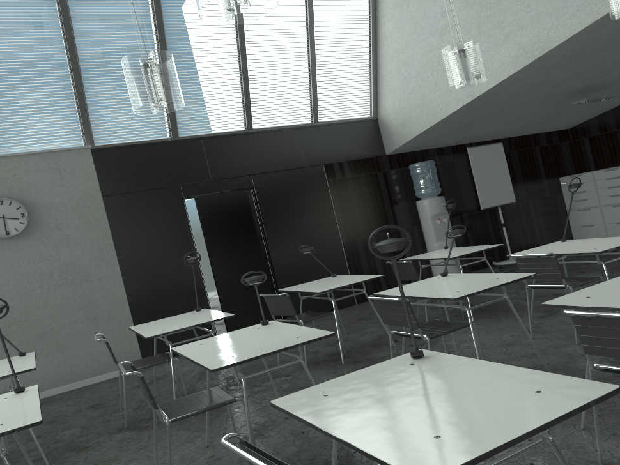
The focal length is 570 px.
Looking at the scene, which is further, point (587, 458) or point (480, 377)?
point (587, 458)

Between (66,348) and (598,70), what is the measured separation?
687 cm

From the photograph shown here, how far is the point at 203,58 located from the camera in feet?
22.5

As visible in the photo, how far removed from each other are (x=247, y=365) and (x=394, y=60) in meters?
4.57

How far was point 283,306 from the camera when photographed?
5.00 meters

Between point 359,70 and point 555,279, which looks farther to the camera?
point 359,70

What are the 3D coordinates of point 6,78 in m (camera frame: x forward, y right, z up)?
(5.90, -3.17, 1.60)

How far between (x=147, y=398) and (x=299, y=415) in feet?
4.54

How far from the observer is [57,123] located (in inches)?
246

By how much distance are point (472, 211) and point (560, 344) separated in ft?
15.9

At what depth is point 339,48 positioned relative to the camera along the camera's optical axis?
774 cm

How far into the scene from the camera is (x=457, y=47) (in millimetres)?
5227

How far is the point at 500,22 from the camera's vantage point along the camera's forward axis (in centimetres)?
605

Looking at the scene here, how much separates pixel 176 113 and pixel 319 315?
10.8 ft

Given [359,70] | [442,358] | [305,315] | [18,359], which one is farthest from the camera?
[359,70]

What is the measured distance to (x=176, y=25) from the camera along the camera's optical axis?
658 centimetres

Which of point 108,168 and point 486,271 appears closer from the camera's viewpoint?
point 108,168

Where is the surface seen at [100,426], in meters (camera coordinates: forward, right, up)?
(4.46, -1.64, -1.53)

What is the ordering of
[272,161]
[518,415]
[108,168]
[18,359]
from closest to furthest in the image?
[518,415] < [18,359] < [108,168] < [272,161]

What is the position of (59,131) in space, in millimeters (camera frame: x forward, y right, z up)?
(6242, -2759, 1110)

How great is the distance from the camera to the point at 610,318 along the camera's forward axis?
224cm

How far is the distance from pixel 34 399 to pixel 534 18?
18.1 ft

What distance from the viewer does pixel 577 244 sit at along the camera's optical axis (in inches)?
182
